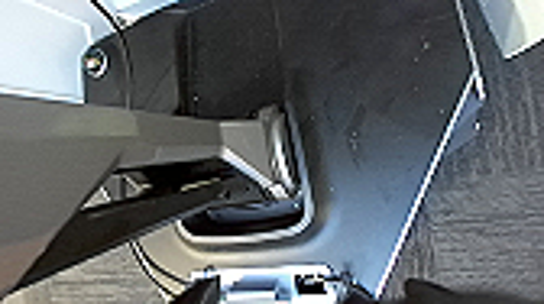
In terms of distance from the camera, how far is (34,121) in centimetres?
11.5

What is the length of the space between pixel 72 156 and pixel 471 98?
0.418 m

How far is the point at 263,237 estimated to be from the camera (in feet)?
1.301

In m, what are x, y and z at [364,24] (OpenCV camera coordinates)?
(0.140, -0.182, 0.393)

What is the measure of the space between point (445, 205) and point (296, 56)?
0.468 metres

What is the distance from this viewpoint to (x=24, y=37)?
22.07 inches

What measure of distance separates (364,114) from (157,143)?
11.55 inches

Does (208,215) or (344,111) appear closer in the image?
(344,111)

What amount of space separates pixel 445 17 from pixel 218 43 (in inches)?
13.86

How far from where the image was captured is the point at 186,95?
19.78 inches

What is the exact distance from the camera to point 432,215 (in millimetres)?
619

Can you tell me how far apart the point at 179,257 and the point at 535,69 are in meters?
0.760

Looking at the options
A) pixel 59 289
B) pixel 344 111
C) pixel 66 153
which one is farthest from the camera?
pixel 59 289

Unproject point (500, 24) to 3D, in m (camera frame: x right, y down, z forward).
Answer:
(0.430, -0.238, 0.510)

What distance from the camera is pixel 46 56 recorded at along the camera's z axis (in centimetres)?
58.9

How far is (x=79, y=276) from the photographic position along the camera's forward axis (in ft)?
3.548

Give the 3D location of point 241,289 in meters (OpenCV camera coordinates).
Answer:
(-0.034, 0.202, 0.423)

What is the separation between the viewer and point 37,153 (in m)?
0.114

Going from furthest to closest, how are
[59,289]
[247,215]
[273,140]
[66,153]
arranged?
[59,289]
[247,215]
[273,140]
[66,153]

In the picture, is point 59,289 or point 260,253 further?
point 59,289

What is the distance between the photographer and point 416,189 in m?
0.357

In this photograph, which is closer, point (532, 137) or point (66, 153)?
point (66, 153)

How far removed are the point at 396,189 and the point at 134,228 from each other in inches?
12.53
